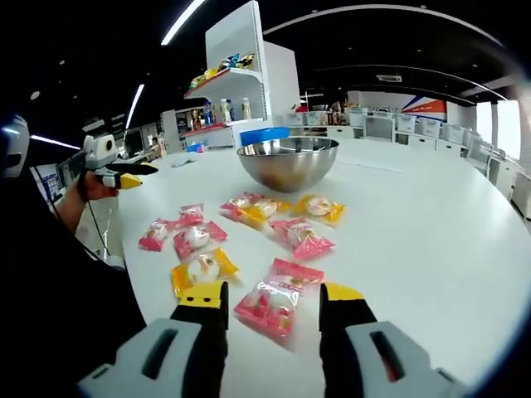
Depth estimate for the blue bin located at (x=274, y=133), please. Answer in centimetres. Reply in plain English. The camera is 101.6 cm from the blue bin located at (x=274, y=133).
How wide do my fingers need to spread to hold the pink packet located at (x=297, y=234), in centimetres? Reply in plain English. Around 3.5 cm across.
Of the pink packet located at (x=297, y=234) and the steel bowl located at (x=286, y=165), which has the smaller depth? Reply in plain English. The pink packet.
